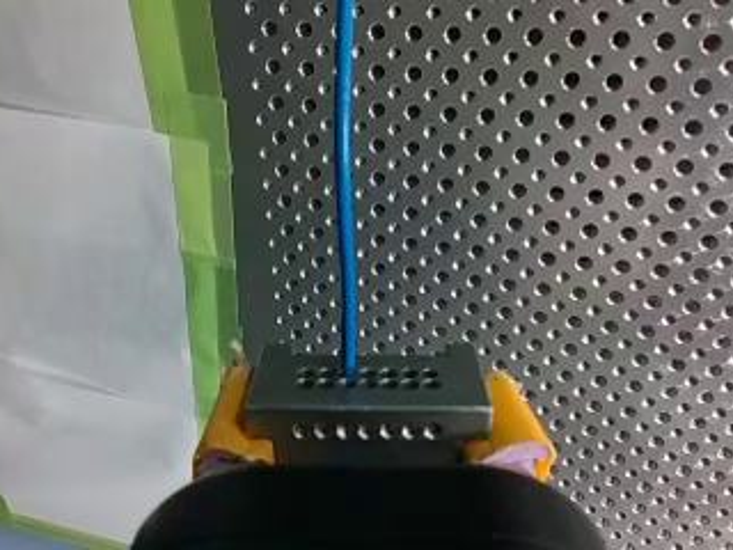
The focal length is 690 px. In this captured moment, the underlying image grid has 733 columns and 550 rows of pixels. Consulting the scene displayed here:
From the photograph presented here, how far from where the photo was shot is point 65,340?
1.867 ft

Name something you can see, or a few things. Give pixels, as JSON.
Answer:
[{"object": "black connector", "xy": [367, 388]}, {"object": "blue cable", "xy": [347, 182]}]

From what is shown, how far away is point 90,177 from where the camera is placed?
467 millimetres

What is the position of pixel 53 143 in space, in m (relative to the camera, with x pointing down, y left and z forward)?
(-0.087, 0.208, 0.460)

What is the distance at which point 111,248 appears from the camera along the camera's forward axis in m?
0.495

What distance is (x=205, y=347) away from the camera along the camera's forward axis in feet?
1.670

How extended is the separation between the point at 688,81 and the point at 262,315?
0.962ft

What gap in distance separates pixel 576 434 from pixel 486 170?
19.0cm

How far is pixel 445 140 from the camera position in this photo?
1.252 feet

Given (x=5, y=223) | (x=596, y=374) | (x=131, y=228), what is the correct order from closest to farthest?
(x=596, y=374), (x=131, y=228), (x=5, y=223)

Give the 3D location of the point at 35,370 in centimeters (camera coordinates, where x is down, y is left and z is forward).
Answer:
(8.4, 29.3, 60.8)

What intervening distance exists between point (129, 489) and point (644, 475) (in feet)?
1.450

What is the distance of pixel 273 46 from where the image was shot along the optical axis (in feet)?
1.258

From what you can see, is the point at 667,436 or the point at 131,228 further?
the point at 131,228

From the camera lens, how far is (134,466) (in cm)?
60.9

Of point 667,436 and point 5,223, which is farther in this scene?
point 5,223

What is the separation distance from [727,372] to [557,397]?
9.9 centimetres

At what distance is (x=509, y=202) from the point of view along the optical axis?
1.275 feet
